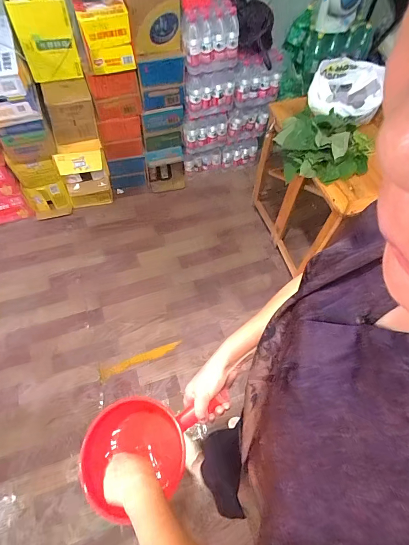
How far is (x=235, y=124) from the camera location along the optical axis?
1.963m

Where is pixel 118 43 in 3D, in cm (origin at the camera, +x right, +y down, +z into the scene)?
(-39.1, -104.3, 141.3)

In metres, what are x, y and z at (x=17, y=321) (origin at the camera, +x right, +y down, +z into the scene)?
(-0.946, 0.251, 1.544)

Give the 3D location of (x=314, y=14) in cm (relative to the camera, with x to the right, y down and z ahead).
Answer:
(72.0, -169.1, 206.7)

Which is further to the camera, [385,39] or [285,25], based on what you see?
[385,39]

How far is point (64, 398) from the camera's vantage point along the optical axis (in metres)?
1.401

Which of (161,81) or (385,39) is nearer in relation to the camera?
(161,81)

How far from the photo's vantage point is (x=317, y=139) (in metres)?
1.202

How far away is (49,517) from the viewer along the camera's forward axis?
117.2 cm

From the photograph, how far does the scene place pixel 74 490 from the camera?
1208 millimetres

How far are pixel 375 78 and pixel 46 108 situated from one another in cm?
145.0

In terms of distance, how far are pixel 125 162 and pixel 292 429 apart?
1.943 meters

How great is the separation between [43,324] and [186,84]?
1.450 metres

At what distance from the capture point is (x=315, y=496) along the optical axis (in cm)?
23.1

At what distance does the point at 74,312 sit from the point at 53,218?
0.668 m

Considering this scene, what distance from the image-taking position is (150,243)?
188.0cm

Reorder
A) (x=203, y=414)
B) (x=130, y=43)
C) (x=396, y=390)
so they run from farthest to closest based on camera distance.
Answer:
(x=130, y=43) > (x=203, y=414) > (x=396, y=390)

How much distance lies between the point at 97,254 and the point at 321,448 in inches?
68.34

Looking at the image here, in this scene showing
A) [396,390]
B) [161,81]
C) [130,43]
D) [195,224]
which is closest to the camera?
[396,390]

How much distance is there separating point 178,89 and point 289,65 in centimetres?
88.2

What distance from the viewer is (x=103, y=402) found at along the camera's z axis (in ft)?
4.460

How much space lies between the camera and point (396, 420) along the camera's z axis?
19.1cm

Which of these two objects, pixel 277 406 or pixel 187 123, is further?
pixel 187 123
